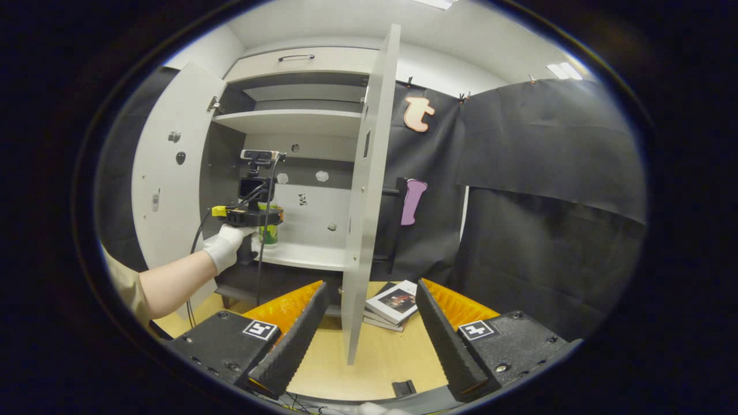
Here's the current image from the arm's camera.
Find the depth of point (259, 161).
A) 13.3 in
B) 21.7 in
A
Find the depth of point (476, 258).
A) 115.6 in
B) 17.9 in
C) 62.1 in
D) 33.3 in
D
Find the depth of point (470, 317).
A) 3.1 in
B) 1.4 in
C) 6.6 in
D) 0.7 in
A
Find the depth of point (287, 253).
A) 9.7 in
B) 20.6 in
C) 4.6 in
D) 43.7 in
B
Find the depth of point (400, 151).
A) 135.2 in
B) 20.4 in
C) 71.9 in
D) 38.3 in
D
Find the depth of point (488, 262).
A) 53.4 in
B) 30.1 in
B
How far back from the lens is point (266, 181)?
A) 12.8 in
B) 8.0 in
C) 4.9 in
A
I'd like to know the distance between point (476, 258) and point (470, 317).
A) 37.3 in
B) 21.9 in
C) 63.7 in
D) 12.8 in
A
